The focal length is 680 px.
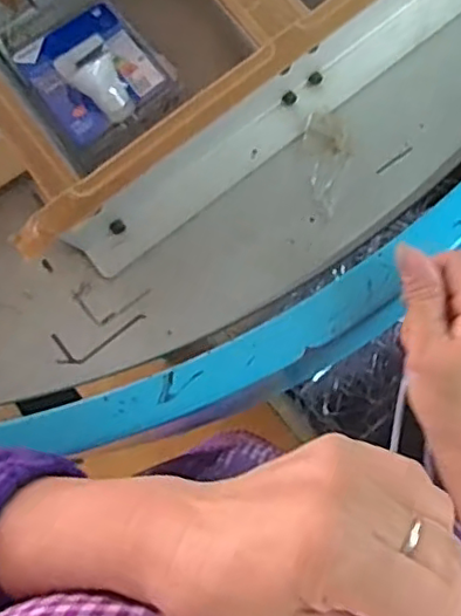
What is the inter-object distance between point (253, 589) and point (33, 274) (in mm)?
296

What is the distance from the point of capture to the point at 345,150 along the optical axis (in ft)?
1.444

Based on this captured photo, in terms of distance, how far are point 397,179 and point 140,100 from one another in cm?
17.8

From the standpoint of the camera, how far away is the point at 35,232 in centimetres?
40.6

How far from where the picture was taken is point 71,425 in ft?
1.409

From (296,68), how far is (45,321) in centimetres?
23.6

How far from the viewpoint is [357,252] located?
0.435 meters

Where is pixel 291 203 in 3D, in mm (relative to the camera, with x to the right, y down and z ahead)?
(42, -70, 444)

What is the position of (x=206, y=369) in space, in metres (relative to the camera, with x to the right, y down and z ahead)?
(-0.012, 0.036, 0.418)

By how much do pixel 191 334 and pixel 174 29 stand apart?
0.698ft

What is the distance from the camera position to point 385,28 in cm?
44.8

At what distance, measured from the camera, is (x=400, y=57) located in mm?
446

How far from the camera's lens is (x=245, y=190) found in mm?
453

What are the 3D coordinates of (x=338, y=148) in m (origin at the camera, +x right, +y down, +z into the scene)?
(0.073, -0.107, 0.441)

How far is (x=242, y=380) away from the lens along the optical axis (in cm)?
41.6

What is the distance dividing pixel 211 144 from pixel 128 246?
0.285ft

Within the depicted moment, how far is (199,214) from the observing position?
0.458 meters
